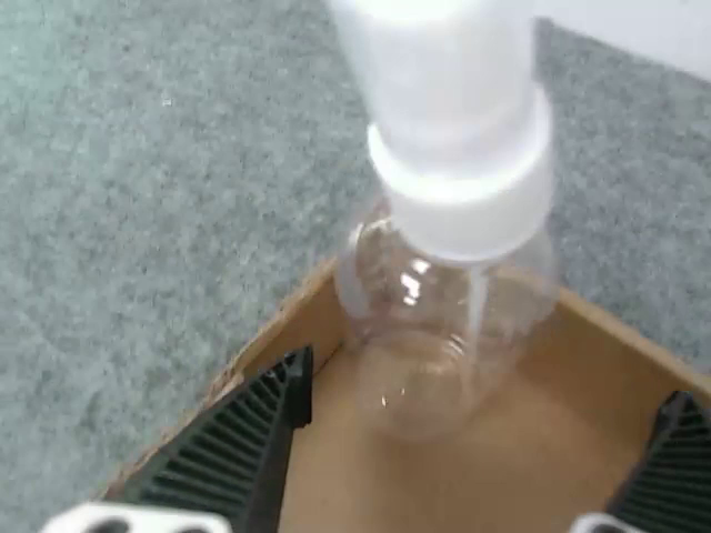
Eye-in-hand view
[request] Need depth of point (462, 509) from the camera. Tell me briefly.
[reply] Point (462, 509) lies at roughly 152 millimeters from the camera.
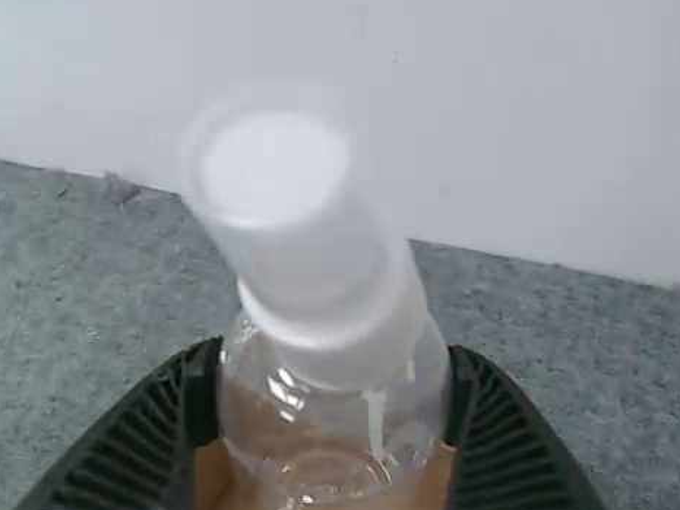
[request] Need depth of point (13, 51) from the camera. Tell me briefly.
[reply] Point (13, 51) lies at roughly 499 millimeters from the camera.
